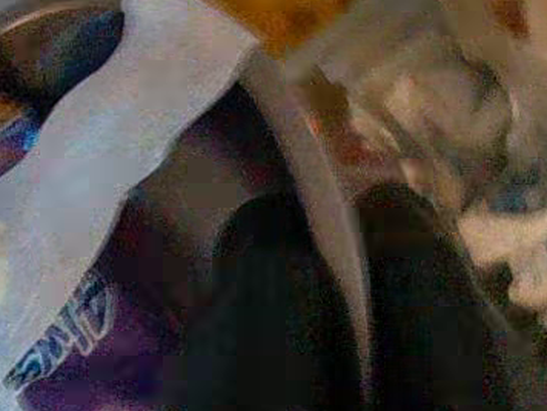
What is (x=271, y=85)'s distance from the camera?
0.085m

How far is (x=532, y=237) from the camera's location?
0.186 m

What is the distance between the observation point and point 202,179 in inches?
4.28

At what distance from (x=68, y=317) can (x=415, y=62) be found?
15.2 centimetres

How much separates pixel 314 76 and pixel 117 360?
0.443 ft

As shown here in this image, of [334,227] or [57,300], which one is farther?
[57,300]

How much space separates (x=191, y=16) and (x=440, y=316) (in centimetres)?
6.1

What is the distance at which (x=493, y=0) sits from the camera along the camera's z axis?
115mm

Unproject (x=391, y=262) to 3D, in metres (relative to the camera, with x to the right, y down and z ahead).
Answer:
(0.013, 0.006, 0.069)

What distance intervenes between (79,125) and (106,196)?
0.051 ft

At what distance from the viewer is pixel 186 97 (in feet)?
0.305

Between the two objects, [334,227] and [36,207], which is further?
[36,207]

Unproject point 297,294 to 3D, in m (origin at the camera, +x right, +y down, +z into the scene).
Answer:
(0.002, 0.009, 0.063)

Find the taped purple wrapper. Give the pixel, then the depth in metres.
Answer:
(56,277), 0.098 metres

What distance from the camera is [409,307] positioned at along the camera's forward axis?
6.4 cm

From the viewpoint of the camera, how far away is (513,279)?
0.639 ft

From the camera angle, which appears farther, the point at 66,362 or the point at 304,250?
the point at 66,362

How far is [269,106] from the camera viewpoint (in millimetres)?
84
